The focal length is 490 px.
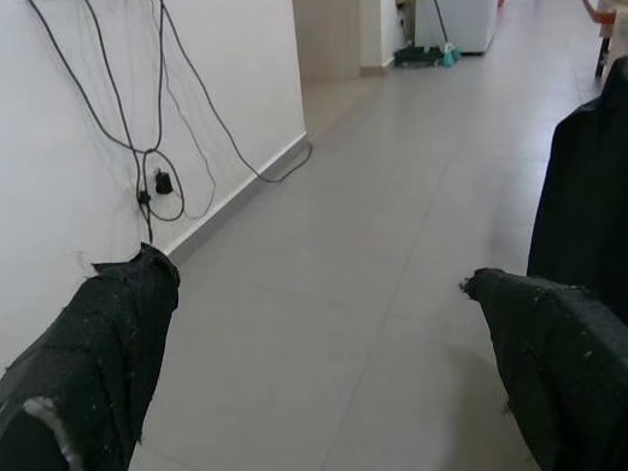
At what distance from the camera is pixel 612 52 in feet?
2.885

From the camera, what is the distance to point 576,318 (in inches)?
2.92

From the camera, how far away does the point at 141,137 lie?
124.0cm

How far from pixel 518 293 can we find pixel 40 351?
7.7cm

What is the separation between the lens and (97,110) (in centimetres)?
110.3

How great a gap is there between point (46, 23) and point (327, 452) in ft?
3.283

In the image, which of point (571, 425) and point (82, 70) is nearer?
point (571, 425)

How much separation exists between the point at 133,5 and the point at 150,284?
126.7cm

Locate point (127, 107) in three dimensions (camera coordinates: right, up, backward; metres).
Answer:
(-0.461, 0.314, -1.181)

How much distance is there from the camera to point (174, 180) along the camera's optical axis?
138.3 cm

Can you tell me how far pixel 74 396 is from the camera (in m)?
0.062

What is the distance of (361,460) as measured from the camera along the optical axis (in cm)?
90.4

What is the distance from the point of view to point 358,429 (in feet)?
3.121

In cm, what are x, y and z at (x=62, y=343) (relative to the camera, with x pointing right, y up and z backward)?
(-3.5, -1.5, -6.7)

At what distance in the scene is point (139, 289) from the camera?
8.3cm

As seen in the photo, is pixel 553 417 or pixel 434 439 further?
pixel 434 439

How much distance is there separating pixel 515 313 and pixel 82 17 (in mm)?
1186

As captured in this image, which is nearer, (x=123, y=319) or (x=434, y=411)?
(x=123, y=319)

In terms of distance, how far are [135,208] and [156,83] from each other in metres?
0.333

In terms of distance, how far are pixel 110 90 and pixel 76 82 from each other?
94 millimetres

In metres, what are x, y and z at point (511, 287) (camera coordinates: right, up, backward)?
(0.036, -0.010, -0.092)
